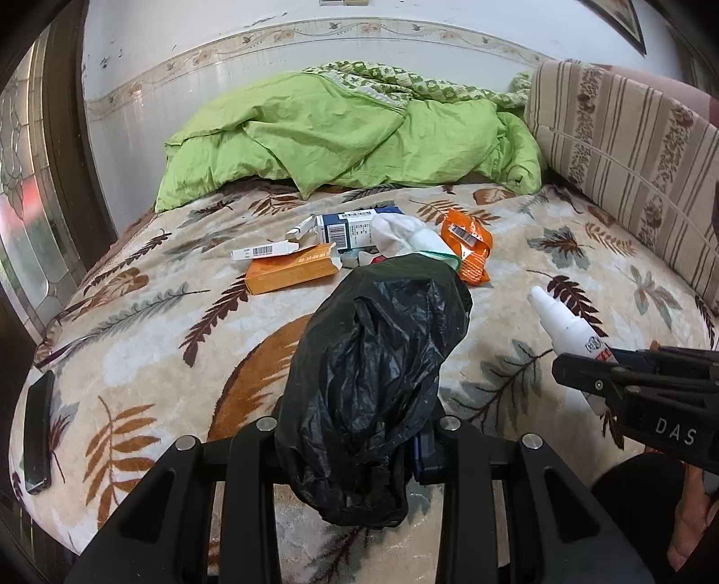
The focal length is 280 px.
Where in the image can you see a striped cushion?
(629, 148)

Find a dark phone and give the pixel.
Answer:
[38, 425]

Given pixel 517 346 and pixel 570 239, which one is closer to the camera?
pixel 517 346

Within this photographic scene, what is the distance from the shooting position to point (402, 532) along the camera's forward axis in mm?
114

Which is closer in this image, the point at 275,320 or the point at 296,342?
the point at 296,342

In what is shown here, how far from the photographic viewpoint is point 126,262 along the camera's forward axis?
40.8cm

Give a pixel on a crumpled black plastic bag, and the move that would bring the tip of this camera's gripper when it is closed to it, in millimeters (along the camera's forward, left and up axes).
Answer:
[369, 360], offset (-62, -3, 20)

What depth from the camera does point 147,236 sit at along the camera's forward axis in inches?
19.32

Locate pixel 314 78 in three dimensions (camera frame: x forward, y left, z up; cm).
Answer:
(55.9, 11.7, 59.1)

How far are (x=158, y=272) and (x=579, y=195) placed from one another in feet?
3.465

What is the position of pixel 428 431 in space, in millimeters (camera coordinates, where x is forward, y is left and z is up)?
(76, -22, -40)

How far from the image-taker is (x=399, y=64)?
699 mm

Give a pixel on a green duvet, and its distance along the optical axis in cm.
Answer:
(351,135), 54.9 cm

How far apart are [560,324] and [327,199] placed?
1.594ft

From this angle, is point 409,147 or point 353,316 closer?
point 353,316

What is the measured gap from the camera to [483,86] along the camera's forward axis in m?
0.765

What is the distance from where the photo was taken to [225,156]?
52.6 centimetres

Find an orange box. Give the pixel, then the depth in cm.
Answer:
(292, 272), 28.5 cm

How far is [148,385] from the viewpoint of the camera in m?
0.185

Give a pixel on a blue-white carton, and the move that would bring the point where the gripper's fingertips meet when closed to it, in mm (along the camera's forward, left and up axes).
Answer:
(351, 229), offset (195, 9, 119)

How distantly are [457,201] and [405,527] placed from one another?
0.550 m

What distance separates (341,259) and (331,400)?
0.919 feet

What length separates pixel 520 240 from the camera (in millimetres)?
369
